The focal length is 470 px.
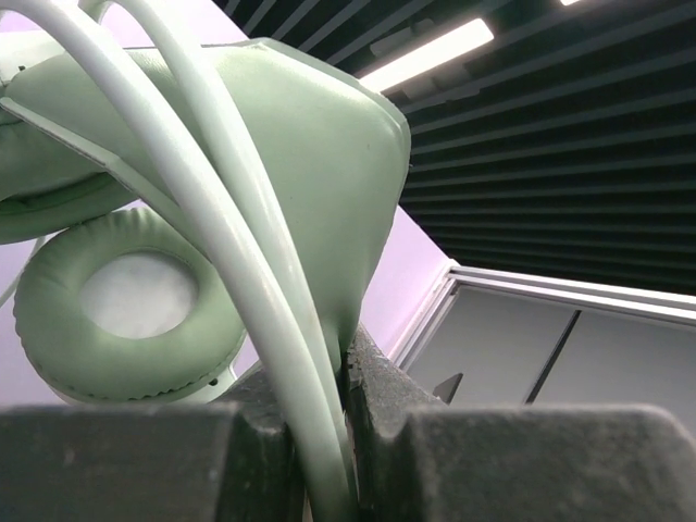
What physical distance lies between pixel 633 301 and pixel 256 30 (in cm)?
297.7

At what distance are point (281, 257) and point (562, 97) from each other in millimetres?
2315

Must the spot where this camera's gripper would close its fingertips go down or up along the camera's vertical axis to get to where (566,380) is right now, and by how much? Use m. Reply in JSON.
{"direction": "down", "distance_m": 0.736}

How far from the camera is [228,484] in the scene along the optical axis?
1.36 inches

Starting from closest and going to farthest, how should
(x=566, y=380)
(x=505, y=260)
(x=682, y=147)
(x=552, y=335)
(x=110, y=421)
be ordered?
(x=110, y=421), (x=682, y=147), (x=566, y=380), (x=552, y=335), (x=505, y=260)

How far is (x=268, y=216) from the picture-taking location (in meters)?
0.079

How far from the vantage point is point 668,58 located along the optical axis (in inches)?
64.14

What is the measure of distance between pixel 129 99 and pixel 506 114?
2521mm

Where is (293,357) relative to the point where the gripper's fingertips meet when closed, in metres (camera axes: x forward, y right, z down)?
(-0.078, -0.004, -0.005)

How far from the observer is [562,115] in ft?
6.963

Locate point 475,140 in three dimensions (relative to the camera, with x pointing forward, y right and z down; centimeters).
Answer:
(264.4, 71.5, -67.2)

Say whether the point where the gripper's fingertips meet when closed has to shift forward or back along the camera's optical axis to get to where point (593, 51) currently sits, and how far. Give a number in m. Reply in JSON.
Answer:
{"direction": "forward", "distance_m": 1.631}

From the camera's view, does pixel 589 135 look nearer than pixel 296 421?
No

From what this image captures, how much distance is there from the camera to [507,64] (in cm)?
209.3

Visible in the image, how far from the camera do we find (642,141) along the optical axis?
1.989m

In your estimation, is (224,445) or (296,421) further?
(296,421)

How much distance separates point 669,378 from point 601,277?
2.503 ft

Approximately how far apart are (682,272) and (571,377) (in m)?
0.892

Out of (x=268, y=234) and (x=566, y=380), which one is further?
(x=566, y=380)

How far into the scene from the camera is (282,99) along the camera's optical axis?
104mm

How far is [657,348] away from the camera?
8.954 feet

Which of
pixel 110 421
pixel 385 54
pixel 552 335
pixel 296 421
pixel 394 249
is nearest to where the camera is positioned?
pixel 110 421

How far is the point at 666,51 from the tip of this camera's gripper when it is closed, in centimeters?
197.5

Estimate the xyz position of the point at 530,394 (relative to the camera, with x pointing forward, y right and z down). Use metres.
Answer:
(3.051, 1.184, 0.866)

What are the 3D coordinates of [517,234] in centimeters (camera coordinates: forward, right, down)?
(323.5, 115.8, -18.2)

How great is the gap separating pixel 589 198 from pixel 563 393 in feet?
4.033

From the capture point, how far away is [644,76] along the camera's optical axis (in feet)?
5.683
